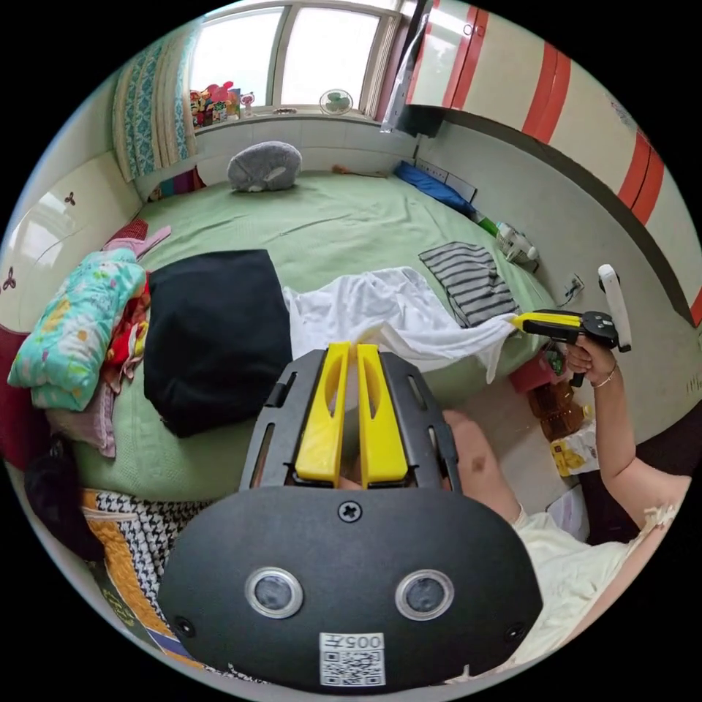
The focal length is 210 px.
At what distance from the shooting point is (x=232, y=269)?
15.76 inches

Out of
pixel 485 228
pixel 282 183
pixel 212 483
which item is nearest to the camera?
pixel 212 483

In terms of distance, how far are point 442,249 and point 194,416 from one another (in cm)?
86.2

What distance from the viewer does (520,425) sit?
3.295 feet

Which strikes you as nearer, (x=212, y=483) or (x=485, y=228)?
(x=212, y=483)

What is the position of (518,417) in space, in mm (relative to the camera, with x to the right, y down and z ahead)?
(1051, 395, 1028)

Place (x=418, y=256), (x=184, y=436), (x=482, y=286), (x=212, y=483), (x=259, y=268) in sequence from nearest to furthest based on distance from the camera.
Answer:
(x=184, y=436)
(x=212, y=483)
(x=259, y=268)
(x=482, y=286)
(x=418, y=256)

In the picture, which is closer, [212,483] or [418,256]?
[212,483]

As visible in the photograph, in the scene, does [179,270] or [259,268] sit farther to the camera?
[259,268]

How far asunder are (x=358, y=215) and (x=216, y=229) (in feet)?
2.106

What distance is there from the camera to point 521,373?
1039 mm

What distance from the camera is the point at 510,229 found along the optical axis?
76.7 centimetres

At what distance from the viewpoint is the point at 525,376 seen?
1.013 metres

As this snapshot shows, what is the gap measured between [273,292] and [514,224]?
61.62 inches

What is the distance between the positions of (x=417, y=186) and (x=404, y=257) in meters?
1.181

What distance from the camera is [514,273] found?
0.801 meters

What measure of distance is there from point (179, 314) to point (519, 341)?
97.5 cm

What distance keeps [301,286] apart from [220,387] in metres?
0.352

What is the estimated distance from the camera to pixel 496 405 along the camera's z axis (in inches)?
41.27

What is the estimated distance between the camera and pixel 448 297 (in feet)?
1.957

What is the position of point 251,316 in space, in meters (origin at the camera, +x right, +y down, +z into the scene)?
(-0.199, -0.076, 0.369)

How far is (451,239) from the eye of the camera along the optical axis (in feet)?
2.722

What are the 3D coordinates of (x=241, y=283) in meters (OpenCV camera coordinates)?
(-0.245, -0.157, 0.394)
